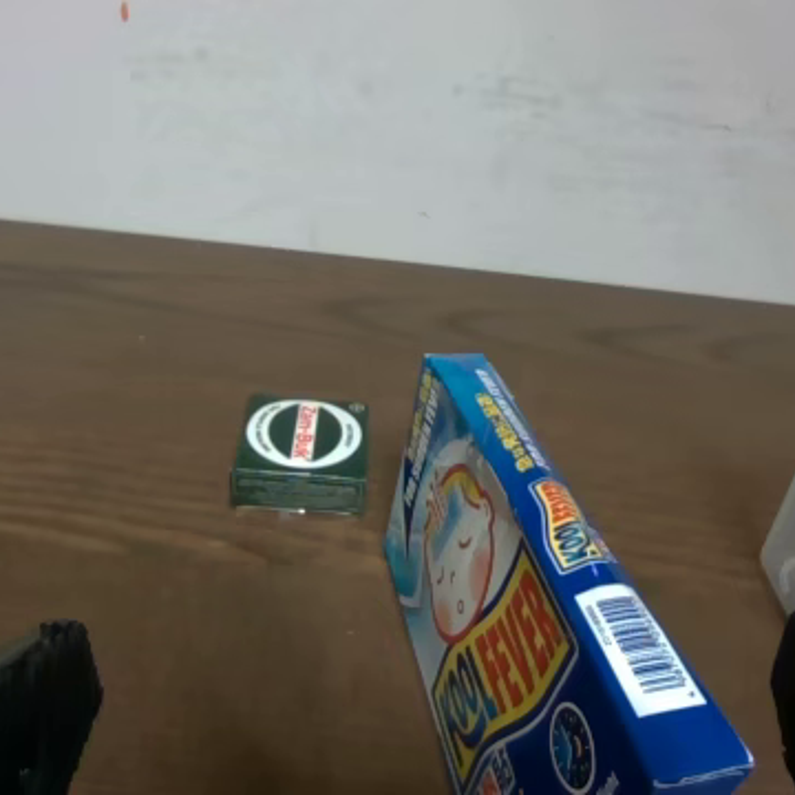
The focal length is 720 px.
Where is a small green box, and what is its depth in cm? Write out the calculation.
Position in the image: (303, 456)
Endpoints: (240, 448), (365, 460)
Span in pixels = sqrt((365 - 240)^2 + (460 - 448)^2) = 126 px
True span ≈ 5.9 cm
Distance = focal length * true span / span in pixels = 720 * 5.9 / 126 = 33.7 cm
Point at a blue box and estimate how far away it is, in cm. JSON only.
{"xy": [577, 714], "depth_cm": 16.7}
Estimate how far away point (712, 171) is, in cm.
55.1
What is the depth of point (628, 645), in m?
0.166
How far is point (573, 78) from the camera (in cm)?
51.2
